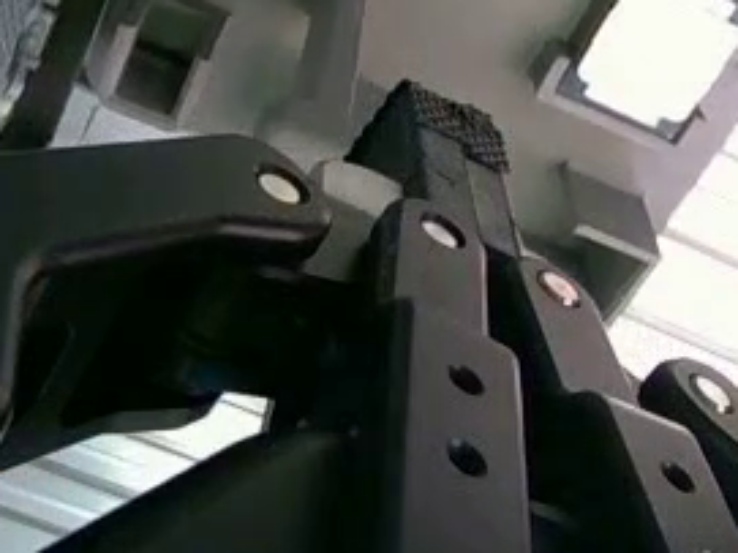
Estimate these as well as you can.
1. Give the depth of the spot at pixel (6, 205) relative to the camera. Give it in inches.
About 4 in
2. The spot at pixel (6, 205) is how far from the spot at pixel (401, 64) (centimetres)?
About 29 cm
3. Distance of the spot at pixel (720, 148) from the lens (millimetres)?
About 387 mm
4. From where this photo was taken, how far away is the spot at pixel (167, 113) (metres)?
About 0.35 m
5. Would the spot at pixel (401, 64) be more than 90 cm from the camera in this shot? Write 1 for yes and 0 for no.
0
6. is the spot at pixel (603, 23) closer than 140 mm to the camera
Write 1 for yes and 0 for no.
0
